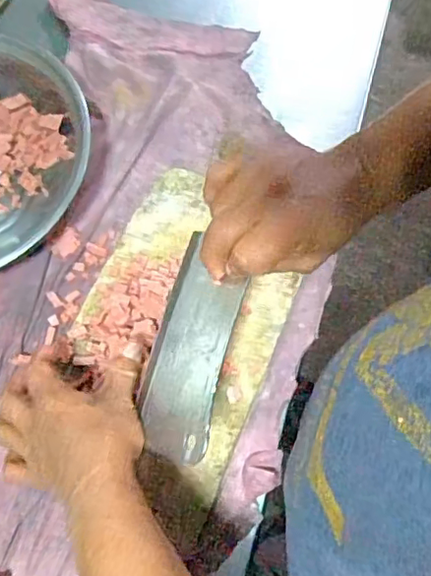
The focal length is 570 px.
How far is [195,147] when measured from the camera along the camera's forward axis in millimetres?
655

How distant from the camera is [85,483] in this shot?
1.239ft

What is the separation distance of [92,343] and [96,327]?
1.5cm

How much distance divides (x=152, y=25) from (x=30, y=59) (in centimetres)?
18.4

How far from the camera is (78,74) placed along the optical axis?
2.187ft

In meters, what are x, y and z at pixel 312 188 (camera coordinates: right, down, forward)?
(0.064, -0.066, 0.379)

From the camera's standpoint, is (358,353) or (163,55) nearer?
(358,353)

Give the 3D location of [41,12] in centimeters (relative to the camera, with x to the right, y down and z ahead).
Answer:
(-20.8, -33.1, 68.4)

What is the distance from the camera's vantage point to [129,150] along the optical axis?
2.149 ft

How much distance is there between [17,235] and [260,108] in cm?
31.5

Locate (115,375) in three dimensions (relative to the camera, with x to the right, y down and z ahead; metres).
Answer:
(-0.079, 0.069, 0.450)

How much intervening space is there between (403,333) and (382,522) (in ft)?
0.36

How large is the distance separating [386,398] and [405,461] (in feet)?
0.15

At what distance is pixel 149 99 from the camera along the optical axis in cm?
67.5

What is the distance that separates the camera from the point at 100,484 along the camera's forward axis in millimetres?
373

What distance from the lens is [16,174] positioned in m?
0.63

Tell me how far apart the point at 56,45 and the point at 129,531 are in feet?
1.79

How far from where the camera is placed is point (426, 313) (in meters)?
0.33

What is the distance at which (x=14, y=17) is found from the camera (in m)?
0.68
